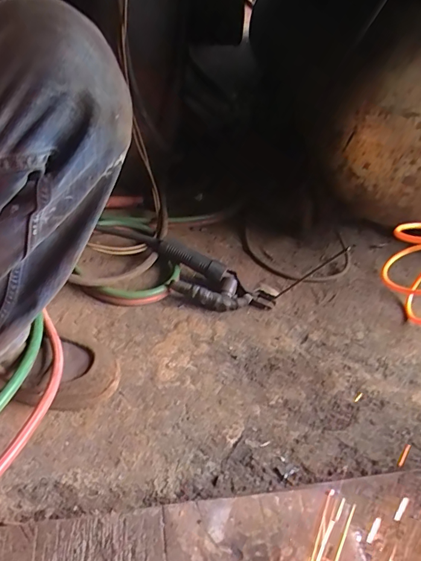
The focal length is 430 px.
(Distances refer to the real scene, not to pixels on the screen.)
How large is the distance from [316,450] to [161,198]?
0.535m

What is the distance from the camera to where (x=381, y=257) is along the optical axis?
0.824 metres

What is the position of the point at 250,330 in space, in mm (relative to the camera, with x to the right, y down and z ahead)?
(63, 79, 679)

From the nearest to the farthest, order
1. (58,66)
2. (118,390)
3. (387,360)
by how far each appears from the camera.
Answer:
(58,66), (118,390), (387,360)

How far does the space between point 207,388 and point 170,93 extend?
2.132 ft

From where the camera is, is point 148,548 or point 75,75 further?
point 148,548

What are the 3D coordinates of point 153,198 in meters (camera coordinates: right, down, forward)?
(-0.113, -0.163, 0.846)

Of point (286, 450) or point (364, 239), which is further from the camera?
point (364, 239)

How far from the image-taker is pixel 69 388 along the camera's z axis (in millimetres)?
527

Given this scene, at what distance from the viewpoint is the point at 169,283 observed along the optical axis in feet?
2.312

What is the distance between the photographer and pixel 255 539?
1.369 ft

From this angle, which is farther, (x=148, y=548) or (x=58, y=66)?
(x=148, y=548)

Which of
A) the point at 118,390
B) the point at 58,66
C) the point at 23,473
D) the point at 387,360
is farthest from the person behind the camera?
the point at 387,360

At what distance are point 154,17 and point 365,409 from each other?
80.5cm

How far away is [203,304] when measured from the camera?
27.48 inches

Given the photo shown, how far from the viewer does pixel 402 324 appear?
2.300 feet

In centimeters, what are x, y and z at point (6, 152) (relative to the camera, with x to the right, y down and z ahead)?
(-14.2, -8.9, 29.9)

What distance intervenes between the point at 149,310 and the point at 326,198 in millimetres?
373

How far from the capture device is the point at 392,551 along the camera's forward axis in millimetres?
417

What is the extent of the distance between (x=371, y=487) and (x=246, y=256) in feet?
1.490

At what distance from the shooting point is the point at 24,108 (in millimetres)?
286

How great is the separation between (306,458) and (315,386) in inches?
4.45

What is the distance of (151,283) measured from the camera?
751 mm
